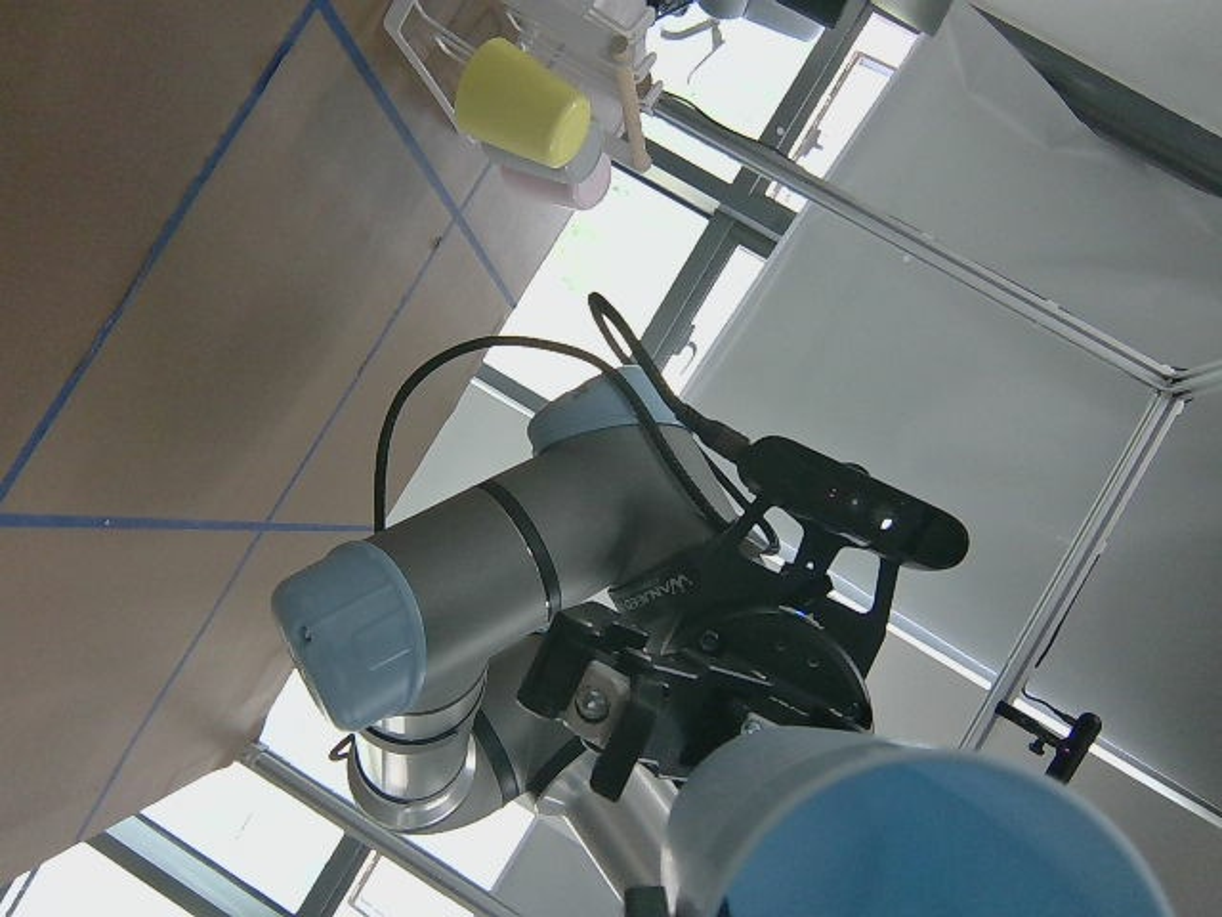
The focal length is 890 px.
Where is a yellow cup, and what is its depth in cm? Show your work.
Pixel: (516, 106)
Opposite edges: (462, 75), (585, 136)
Size in pixels = √((585 - 462)² + (136 - 75)²) = 137 px
Physical size ≈ 10.1 cm
Distance = focal length · physical size / size in pixels = 890 · 10.1 / 137 = 65.6 cm
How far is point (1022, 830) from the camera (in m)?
0.228
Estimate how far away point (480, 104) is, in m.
0.663
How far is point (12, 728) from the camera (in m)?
0.709
